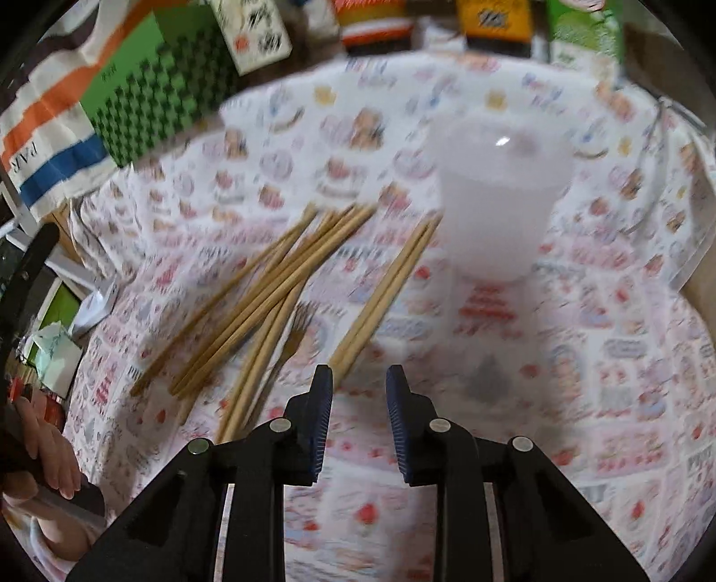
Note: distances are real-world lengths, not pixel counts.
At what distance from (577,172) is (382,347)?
22.8 cm

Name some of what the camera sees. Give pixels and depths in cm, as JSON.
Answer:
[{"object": "small wooden fork", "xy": [300, 323], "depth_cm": 19.8}, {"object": "translucent white cup", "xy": [497, 202], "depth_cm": 12.6}]

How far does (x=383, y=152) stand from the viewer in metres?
0.209

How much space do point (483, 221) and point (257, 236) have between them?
0.229 metres

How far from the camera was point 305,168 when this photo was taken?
0.771 feet

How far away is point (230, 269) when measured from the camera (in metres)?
0.256

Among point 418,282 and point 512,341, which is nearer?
point 512,341

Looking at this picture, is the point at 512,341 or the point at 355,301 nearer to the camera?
the point at 512,341

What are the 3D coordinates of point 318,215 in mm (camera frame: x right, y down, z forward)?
(-42, -90, 275)

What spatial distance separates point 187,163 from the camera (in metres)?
0.236

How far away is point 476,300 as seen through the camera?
0.586ft

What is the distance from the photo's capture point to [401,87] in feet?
0.512

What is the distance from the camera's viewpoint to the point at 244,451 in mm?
63

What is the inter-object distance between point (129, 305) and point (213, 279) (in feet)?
0.532

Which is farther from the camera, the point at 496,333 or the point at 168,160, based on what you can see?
the point at 168,160

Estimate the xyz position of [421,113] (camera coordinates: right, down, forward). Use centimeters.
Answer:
(4.9, -14.5, 17.1)

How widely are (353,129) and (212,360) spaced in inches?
8.53

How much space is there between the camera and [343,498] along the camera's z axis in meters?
0.120
